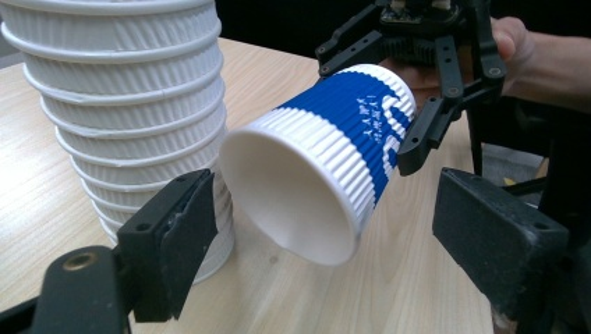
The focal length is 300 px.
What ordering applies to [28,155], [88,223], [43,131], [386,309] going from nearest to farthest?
[386,309]
[88,223]
[28,155]
[43,131]

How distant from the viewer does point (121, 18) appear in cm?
9.7

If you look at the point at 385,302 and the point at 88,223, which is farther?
the point at 88,223

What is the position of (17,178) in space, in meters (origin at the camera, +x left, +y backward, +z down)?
(0.236, -0.254, 0.010)

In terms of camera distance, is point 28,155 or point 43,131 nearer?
point 28,155

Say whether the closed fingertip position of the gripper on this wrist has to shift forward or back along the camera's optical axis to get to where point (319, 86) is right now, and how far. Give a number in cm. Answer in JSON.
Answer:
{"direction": "forward", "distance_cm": 3.4}

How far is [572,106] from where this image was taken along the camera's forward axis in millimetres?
281

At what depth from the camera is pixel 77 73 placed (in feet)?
0.344

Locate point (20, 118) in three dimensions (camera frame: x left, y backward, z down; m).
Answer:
(0.293, -0.319, -0.051)

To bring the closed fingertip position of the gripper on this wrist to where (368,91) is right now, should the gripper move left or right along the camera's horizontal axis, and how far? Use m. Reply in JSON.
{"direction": "right", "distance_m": 0.025}

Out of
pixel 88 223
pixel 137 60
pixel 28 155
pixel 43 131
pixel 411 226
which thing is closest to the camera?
pixel 137 60

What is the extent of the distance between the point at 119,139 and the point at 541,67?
31.3cm

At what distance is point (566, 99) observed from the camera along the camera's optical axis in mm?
271

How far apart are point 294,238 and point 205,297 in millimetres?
91

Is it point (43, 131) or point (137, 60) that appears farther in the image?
point (43, 131)

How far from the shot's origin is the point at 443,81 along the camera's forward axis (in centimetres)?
16.2

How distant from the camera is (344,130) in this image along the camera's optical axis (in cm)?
12.4

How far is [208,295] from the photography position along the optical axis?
195 mm

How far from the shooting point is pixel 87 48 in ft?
0.325

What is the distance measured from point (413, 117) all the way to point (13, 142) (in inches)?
14.12

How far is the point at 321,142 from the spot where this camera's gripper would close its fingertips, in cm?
1.7

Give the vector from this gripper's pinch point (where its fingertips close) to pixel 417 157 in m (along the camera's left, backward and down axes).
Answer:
(-0.052, -0.039, -0.012)

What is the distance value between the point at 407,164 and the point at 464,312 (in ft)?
0.407

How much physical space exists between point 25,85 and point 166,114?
388 millimetres

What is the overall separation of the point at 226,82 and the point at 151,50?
1.098 feet

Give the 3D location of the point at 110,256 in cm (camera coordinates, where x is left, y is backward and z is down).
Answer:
(3.9, -6.3, 1.9)

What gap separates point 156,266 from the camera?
0.217ft
